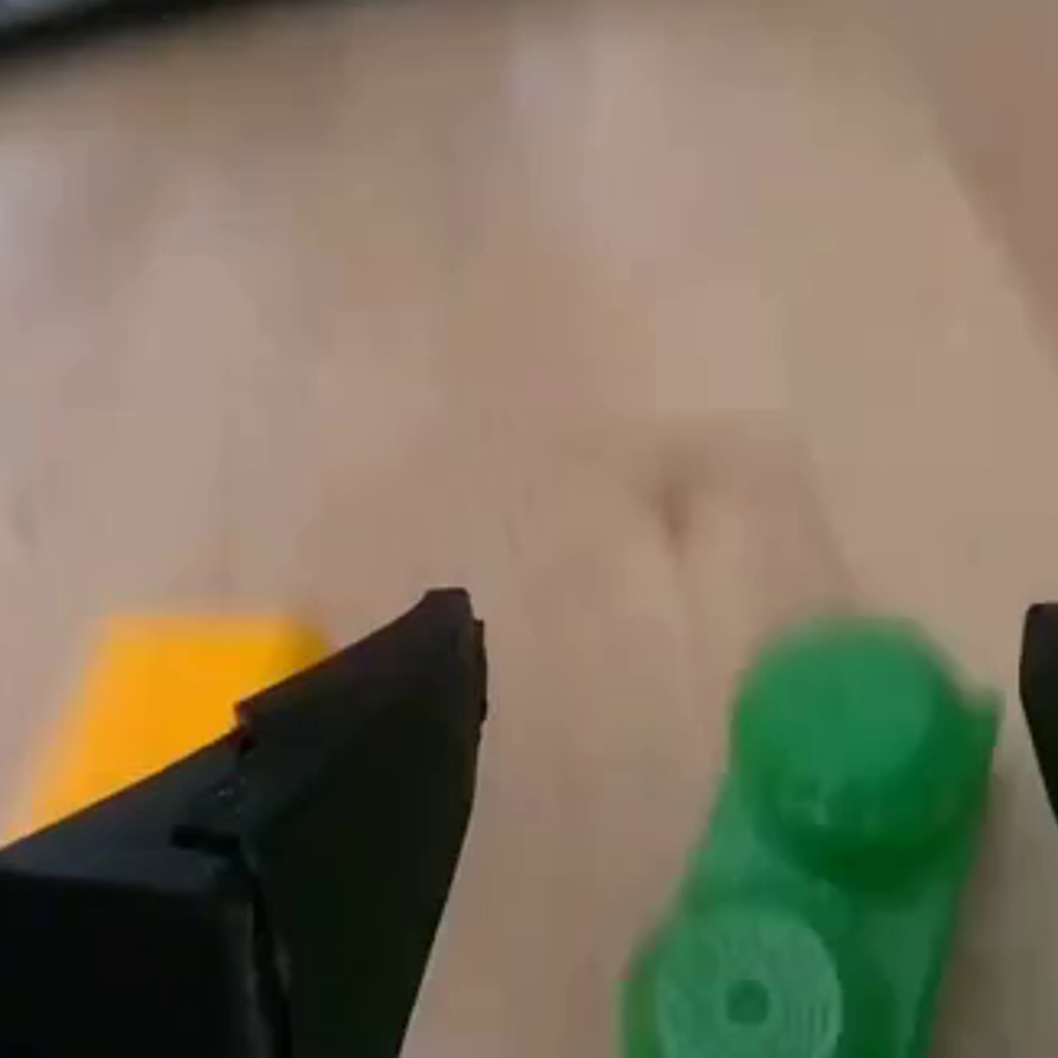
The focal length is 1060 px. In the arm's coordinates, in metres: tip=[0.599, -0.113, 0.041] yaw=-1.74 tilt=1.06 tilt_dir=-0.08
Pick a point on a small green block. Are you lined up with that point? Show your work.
Small green block: at (816, 851)
Spot straight below the gripper: (768, 710)
Offset right in the picture ≈ 0.004 m
Offset up in the picture ≈ -0.015 m
Picture right, in the arm's axes = (cos(yaw), sin(yaw)) = (cos(-1.74), sin(-1.74)) = (-0.168, -0.986)
Picture up, in the arm's axes = (-sin(yaw), cos(yaw)) = (0.986, -0.168)
Move = offset right * picture right + offset up * picture up = 0.004 * (-0.168, -0.986) + (-0.015) * (0.986, -0.168) = (-0.015, -0.001) m
Goal = tip + move = (0.599, -0.113) + (-0.015, -0.001) = (0.584, -0.114) m
Distance to move = sqrt((-0.015)^2 + (-0.001)^2) = 0.015 m
Lined up (within 0.02 m)? 0.015 < 0.02, so yes
